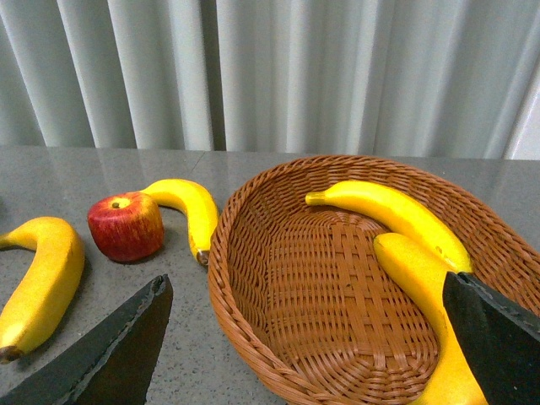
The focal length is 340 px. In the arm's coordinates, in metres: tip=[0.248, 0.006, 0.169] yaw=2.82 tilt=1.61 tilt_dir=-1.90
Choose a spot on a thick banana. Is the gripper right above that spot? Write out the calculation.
Thick banana: at (426, 291)
Going straight down, the gripper lands: below the picture
Gap right in the picture ≈ 0.112 m
Gap up in the picture ≈ 0.125 m
Picture right, in the arm's axes = (cos(yaw), sin(yaw)) = (cos(2.82), sin(2.82)) = (-0.949, 0.316)
Picture up, in the arm's axes = (-sin(yaw), cos(yaw)) = (-0.316, -0.949)
Move = gap right × picture right + gap up × picture up = 0.112 × (-0.949, 0.316) + 0.125 × (-0.316, -0.949) = (-0.146, -0.083) m
Goal = tip + move = (0.248, 0.006) + (-0.146, -0.083) = (0.102, -0.077) m
Length of the move = √((-0.146)² + (-0.083)²) = 0.168 m
Lined up (within 0.02 m)? 0.168 ≥ 0.02, so no
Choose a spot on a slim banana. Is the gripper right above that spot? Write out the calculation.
Slim banana: at (396, 212)
Going straight down, the gripper lands: below the picture
Gap right in the picture ≈ 0.124 m
Gap up in the picture ≈ 0.237 m
Picture right, in the arm's axes = (cos(yaw), sin(yaw)) = (cos(2.82), sin(2.82)) = (-0.949, 0.316)
Picture up, in the arm's axes = (-sin(yaw), cos(yaw)) = (-0.316, -0.949)
Move = gap right × picture right + gap up × picture up = 0.124 × (-0.949, 0.316) + 0.237 × (-0.316, -0.949) = (-0.193, -0.186) m
Goal = tip + move = (0.248, 0.006) + (-0.193, -0.186) = (0.055, -0.180) m
Length of the move = √((-0.193)² + (-0.186)²) = 0.268 m
Lined up (within 0.02 m)? 0.268 ≥ 0.02, so no
